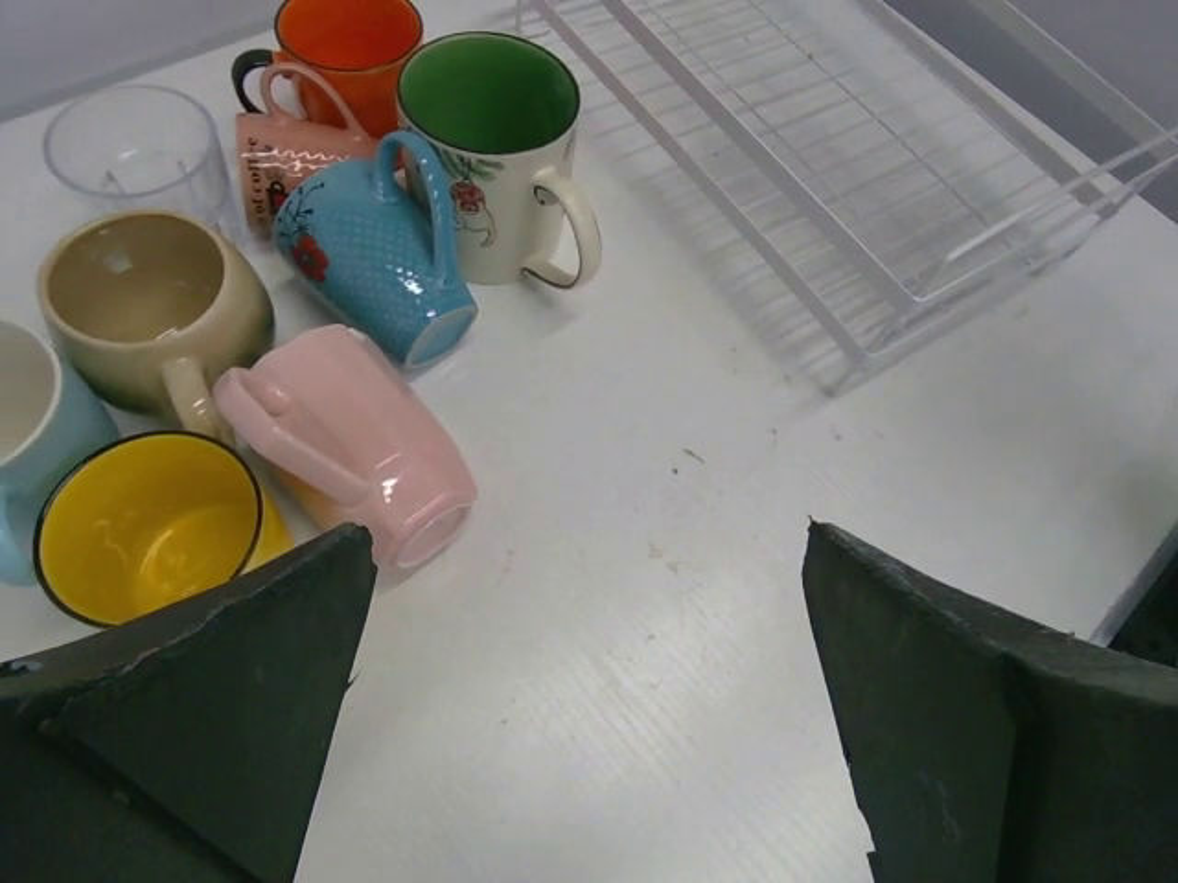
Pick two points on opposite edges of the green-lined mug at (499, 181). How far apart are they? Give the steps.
Actual size ≈ 14.4 cm
Opposite edges: (479, 34), (514, 280)
Size in the image = √((514 - 479)² + (280 - 34)²) = 248 px
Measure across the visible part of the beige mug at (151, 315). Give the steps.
Actual size ≈ 9.9 cm
Opposite edges: (109, 400), (198, 222)
Size in the image = √((198 - 109)² + (400 - 222)²) = 199 px
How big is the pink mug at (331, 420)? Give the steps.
Actual size ≈ 12.6 cm
Opposite edges: (273, 350), (439, 549)
Size in the image = √((439 - 273)² + (549 - 350)²) = 259 px
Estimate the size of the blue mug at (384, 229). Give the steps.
Actual size ≈ 11.2 cm
Opposite edges: (326, 170), (472, 320)
Size in the image = √((472 - 326)² + (320 - 170)²) = 209 px
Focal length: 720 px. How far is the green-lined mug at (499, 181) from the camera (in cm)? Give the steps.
Distance = focal length × actual size / size in the image = 720 × 14.4 / 248 = 41.8 cm
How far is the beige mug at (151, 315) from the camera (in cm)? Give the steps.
Distance = focal length × actual size / size in the image = 720 × 9.9 / 199 = 35.8 cm
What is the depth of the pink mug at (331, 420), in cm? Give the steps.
Distance = focal length × actual size / size in the image = 720 × 12.6 / 259 = 35.0 cm
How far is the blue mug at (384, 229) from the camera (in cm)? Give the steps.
Distance = focal length × actual size / size in the image = 720 × 11.2 / 209 = 38.6 cm
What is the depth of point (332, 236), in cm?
38.6
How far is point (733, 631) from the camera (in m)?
0.40
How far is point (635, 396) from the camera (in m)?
0.46
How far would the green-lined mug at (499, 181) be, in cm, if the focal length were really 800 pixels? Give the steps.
Distance = focal length × actual size / size in the image = 800 × 14.4 / 248 = 46.5 cm
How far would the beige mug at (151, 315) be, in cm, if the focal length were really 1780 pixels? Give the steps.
Distance = focal length × actual size / size in the image = 1780 × 9.9 / 199 = 88.6 cm
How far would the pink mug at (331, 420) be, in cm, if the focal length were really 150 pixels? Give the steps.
Distance = focal length × actual size / size in the image = 150 × 12.6 / 259 = 7.3 cm
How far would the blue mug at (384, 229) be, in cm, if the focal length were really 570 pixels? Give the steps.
Distance = focal length × actual size / size in the image = 570 × 11.2 / 209 = 30.5 cm
